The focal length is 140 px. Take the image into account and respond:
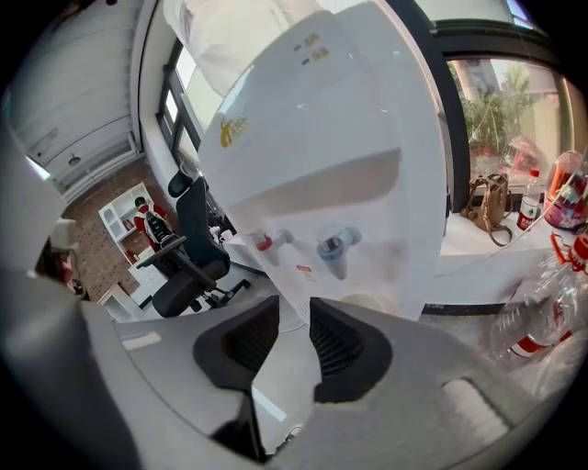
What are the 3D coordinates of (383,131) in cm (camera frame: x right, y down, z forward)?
(5.0, -5.6, 6.1)

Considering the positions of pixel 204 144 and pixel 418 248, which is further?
pixel 204 144

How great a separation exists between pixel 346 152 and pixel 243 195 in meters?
0.13

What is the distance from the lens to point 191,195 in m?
0.83

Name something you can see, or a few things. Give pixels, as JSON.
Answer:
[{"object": "brown bag", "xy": [491, 207]}]

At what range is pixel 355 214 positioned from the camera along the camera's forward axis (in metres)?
0.14

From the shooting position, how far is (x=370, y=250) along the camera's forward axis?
151 millimetres

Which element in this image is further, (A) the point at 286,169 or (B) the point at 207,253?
(B) the point at 207,253

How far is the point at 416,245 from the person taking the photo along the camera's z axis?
0.318ft

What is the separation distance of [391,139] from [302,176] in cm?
6.8

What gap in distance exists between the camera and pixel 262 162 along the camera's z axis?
0.393 feet

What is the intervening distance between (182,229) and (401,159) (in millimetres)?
1304

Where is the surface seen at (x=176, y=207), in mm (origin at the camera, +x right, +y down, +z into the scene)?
(-1000, -194, 959)

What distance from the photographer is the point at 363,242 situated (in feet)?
0.50

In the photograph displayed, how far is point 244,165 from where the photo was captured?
13.5cm

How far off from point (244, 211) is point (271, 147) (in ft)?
0.45

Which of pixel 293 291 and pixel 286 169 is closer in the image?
pixel 286 169

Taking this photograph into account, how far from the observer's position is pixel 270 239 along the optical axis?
0.652ft
